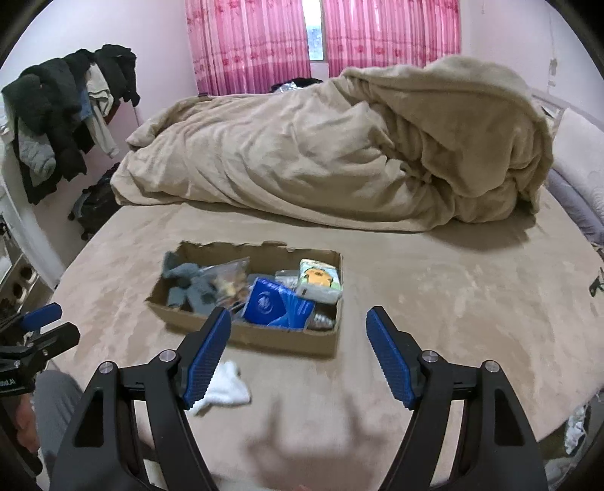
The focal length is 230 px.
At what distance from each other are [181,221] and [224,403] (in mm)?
417

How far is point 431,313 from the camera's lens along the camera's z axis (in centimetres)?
29.2

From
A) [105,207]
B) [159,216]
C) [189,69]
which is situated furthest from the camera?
[189,69]

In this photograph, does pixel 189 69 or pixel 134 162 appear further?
pixel 189 69

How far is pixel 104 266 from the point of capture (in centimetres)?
39.8

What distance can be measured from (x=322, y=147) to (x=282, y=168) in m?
0.086

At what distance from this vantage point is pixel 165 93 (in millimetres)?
1700

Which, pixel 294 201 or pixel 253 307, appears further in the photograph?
pixel 294 201

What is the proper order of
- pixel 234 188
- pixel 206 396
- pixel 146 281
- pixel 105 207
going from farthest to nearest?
pixel 105 207 > pixel 234 188 > pixel 146 281 > pixel 206 396

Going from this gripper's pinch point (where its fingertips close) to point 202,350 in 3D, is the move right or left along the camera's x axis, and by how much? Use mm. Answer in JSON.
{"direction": "left", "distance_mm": 38}

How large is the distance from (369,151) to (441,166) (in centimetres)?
14.5

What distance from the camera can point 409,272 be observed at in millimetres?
355

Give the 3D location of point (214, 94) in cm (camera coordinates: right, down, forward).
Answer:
(-101.7, -184.9, 222.4)

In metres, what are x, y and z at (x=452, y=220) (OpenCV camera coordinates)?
(0.358, -0.064, 0.451)

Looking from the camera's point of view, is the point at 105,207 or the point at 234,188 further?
the point at 105,207

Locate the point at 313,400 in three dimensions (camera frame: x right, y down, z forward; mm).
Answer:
(18, 177, 227)

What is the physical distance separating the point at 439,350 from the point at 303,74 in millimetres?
2696

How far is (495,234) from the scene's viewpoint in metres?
0.405

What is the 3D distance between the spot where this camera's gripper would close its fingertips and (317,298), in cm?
12.1

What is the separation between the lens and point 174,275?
28.4 centimetres

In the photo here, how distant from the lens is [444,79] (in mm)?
217

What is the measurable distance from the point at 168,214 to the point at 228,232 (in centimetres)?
21.6

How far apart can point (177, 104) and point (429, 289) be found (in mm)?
852

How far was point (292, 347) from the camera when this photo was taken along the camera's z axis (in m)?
0.255

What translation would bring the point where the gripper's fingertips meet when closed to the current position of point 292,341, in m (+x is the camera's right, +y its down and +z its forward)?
(-0.008, 0.066, 0.111)

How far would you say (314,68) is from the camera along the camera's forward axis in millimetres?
2000

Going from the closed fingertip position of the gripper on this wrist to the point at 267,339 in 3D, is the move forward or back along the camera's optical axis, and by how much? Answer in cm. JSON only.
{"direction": "forward", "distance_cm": 11.8}
